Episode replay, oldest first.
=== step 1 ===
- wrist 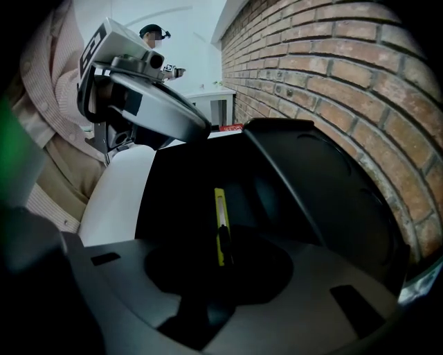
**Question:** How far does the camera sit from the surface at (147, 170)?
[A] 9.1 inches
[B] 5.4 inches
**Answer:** A

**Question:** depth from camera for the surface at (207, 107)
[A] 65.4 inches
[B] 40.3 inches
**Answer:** B

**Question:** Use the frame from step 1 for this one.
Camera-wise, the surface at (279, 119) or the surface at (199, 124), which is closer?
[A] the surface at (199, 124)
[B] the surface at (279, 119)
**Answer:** A

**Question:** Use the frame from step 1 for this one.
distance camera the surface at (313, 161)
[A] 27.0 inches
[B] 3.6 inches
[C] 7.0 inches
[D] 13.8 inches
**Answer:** B

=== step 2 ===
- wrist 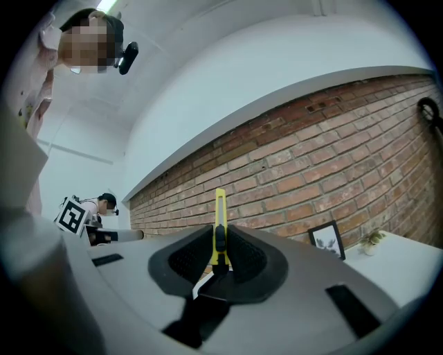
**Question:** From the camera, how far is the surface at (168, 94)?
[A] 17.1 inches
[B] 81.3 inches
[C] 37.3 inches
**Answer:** C

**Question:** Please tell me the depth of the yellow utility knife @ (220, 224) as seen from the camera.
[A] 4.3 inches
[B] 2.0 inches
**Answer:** A

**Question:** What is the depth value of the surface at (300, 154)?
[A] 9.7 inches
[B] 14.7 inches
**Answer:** B

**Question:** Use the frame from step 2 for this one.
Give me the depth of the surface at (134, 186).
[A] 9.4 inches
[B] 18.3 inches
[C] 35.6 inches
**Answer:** C

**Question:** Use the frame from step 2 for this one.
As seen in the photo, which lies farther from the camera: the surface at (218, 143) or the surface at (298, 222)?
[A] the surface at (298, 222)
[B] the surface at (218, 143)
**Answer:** B

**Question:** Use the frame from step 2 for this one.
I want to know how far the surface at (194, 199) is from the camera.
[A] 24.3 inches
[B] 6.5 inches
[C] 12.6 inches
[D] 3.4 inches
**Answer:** A

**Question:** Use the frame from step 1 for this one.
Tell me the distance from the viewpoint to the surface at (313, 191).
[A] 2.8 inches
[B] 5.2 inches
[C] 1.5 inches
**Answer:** A

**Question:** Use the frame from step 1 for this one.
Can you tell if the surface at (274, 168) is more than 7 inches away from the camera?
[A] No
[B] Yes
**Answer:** A

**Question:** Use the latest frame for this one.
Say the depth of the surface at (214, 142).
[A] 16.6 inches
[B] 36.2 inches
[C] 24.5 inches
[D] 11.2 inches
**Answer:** C

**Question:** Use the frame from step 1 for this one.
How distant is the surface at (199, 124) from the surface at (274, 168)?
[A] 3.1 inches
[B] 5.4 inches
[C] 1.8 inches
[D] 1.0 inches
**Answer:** A

